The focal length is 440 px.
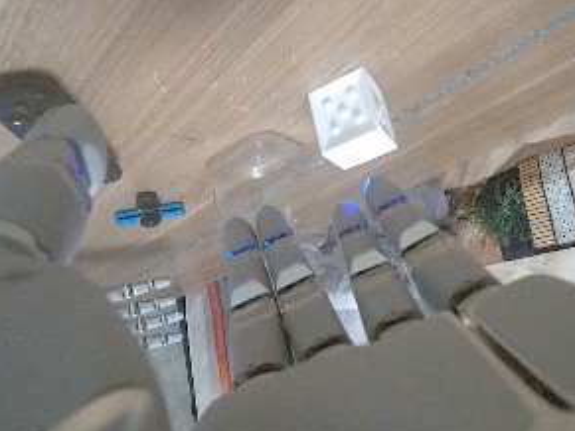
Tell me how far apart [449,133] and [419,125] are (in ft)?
0.229

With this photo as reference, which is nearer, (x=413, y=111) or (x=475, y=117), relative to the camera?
(x=413, y=111)

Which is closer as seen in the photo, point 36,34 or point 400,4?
point 36,34

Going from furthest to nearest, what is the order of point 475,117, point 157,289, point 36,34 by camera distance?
point 157,289
point 475,117
point 36,34

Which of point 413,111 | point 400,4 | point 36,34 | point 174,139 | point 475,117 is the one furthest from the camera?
point 475,117

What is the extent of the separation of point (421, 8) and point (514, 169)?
39.8cm

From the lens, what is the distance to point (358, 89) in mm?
359

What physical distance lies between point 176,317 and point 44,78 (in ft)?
1.341

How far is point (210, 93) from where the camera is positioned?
34.7 cm

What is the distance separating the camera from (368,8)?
296 millimetres

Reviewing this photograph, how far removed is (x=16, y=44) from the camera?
0.260m

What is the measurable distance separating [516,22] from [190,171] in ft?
1.060

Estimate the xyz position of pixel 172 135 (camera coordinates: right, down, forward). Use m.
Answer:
(-0.097, -0.062, 0.392)

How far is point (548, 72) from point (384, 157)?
19.9 cm

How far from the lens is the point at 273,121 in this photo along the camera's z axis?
41.1cm

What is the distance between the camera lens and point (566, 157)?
57.5cm

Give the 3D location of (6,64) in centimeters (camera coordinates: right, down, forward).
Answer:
(-16.1, -7.9, 27.2)

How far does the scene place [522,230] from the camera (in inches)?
23.60

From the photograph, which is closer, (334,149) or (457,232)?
(334,149)

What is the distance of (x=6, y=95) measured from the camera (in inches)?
10.93

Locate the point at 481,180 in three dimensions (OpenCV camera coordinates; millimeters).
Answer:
(296, -47, 655)

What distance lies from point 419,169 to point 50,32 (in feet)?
1.690

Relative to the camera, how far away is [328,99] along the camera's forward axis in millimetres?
371
